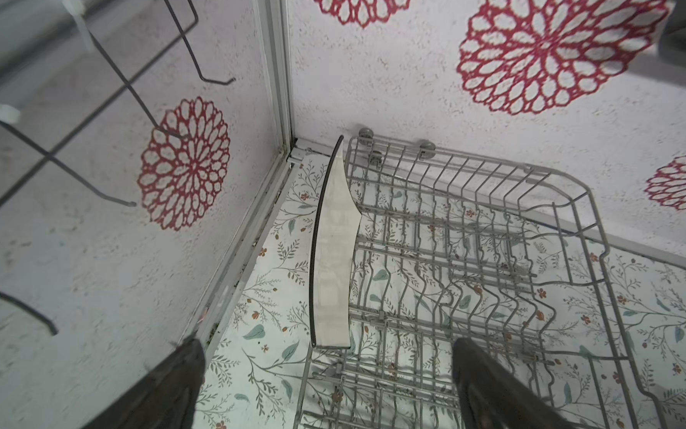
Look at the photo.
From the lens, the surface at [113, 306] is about 28.4 cm away.
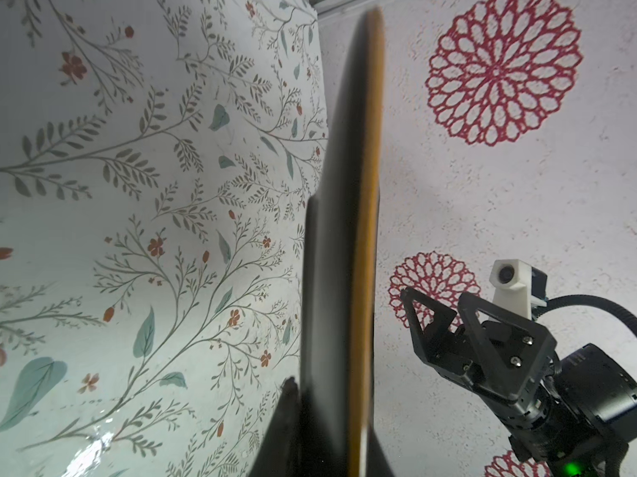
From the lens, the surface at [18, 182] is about 14.9 cm away.
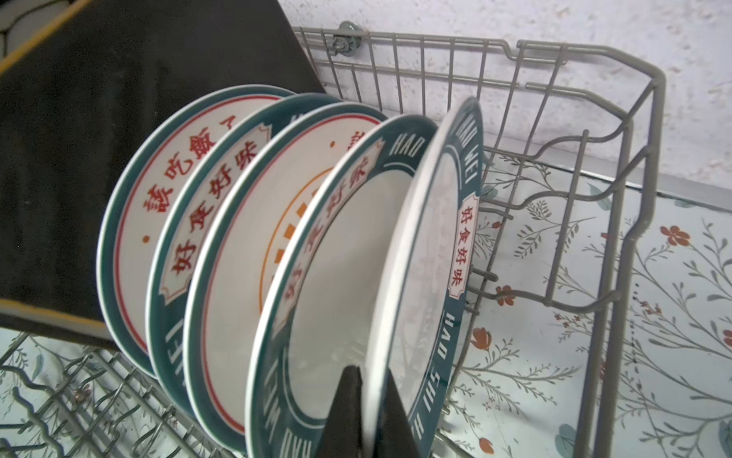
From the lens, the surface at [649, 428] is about 18.1 cm away.
